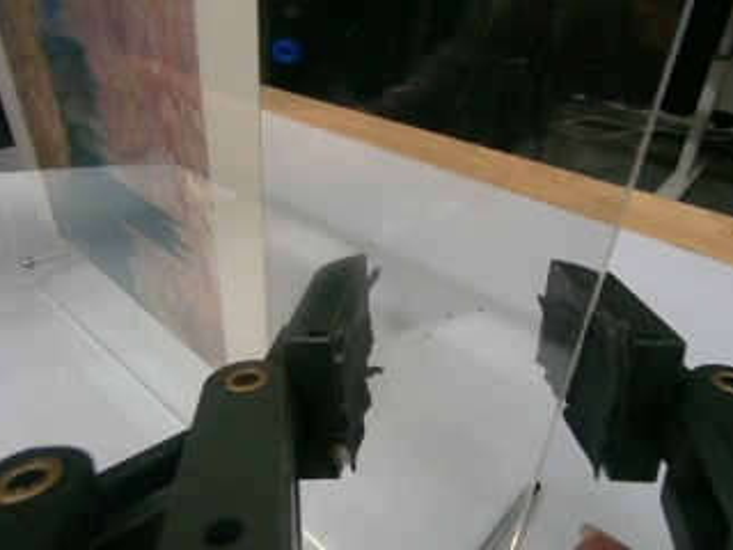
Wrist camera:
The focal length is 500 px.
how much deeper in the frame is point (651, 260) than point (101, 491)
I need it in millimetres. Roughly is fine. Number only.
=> 227
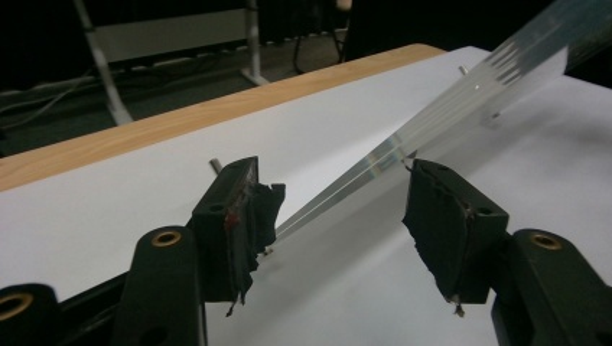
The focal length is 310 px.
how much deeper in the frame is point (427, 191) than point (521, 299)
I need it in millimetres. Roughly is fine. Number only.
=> 27
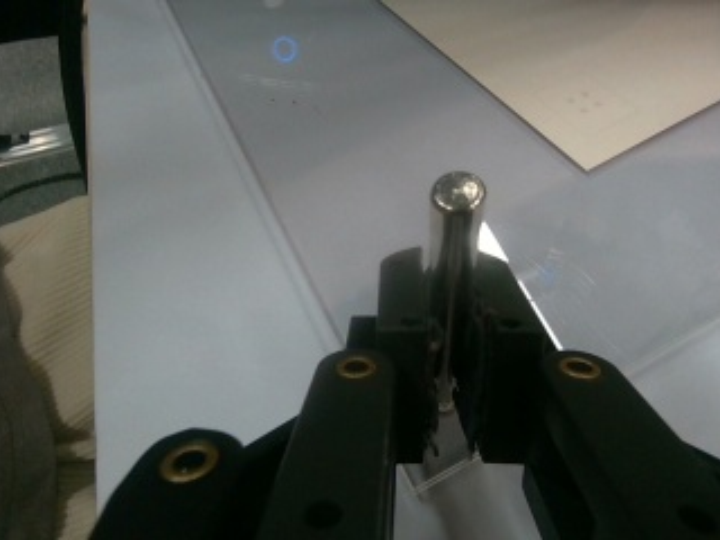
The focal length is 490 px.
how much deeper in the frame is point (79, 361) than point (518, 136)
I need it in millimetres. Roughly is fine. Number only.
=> 49
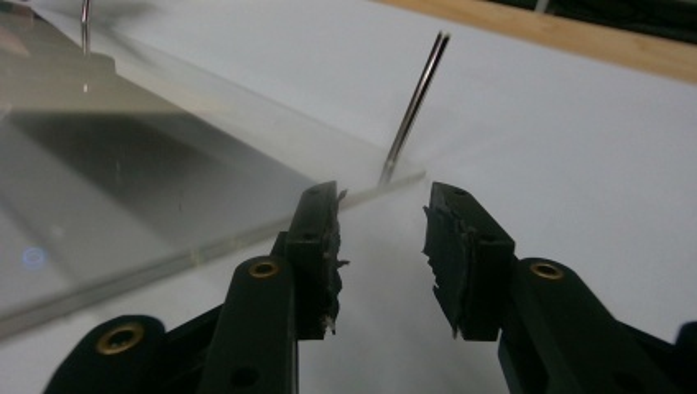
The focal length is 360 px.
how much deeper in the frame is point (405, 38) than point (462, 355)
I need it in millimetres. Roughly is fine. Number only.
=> 140
